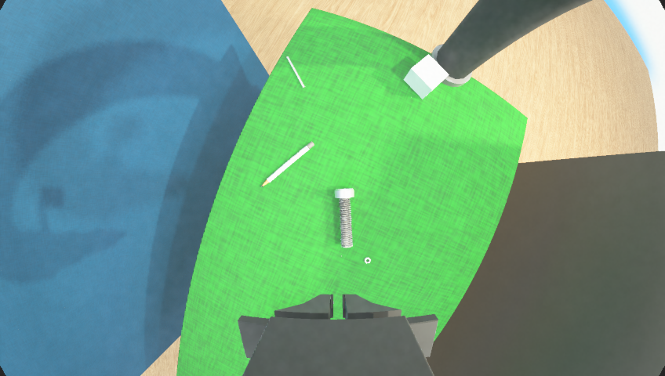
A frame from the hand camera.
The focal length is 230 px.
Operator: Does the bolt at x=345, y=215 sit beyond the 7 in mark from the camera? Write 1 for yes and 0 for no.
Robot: 1
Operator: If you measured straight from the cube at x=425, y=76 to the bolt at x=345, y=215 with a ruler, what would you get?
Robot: 10.4 in
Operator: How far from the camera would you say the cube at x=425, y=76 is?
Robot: 13.1 in
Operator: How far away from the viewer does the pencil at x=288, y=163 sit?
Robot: 15.0 in
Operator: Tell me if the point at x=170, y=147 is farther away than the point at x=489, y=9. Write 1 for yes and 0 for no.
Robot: 1
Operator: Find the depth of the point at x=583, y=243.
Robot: 11.4 in
